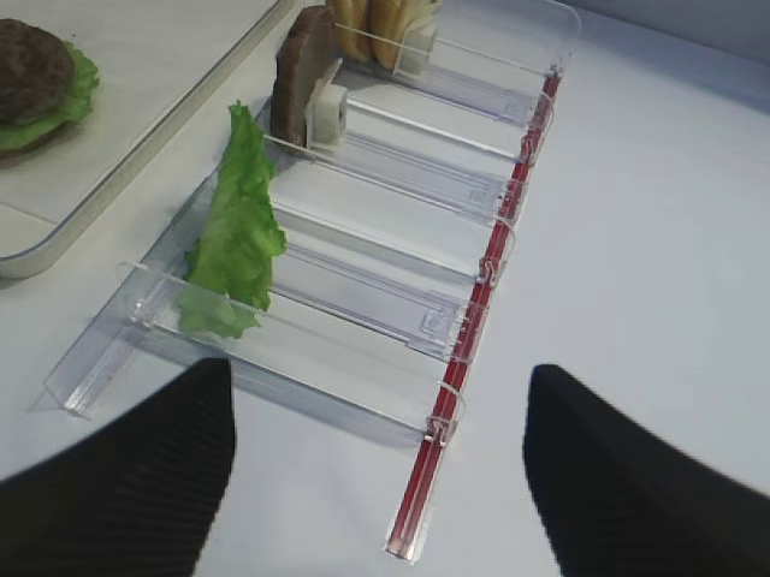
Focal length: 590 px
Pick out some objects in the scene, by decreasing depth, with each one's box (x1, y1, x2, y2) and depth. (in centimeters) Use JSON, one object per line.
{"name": "white tray", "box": [0, 0, 294, 278], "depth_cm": 43.8}
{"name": "green lettuce leaf", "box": [0, 42, 100, 150], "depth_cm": 37.0}
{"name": "bread bun", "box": [0, 123, 69, 161], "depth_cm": 36.7}
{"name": "brown burger patty", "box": [0, 19, 75, 124], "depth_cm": 35.8}
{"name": "brown burger patty", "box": [271, 6, 336, 147], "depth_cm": 33.1}
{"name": "green lettuce leaf", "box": [177, 102, 286, 338], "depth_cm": 27.2}

